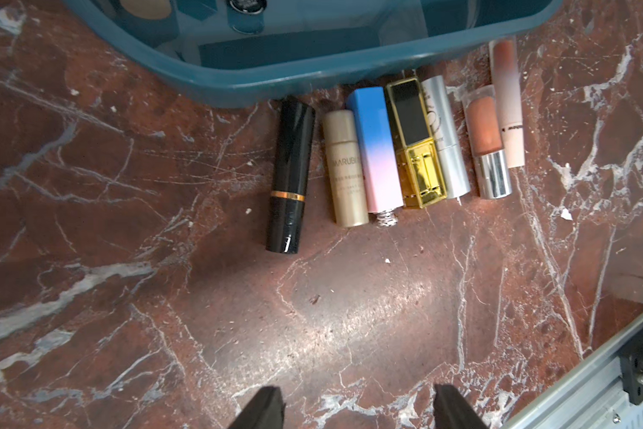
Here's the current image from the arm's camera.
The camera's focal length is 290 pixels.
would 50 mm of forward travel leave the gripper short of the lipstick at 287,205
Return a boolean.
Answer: True
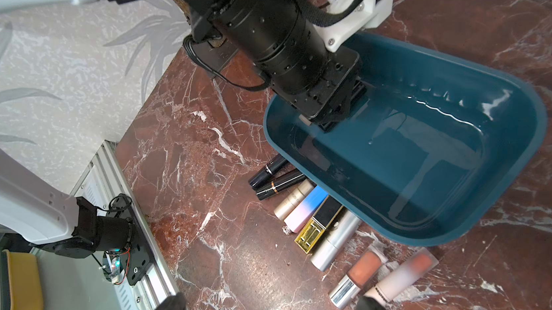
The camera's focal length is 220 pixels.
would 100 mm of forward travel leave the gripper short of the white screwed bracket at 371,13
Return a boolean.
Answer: True
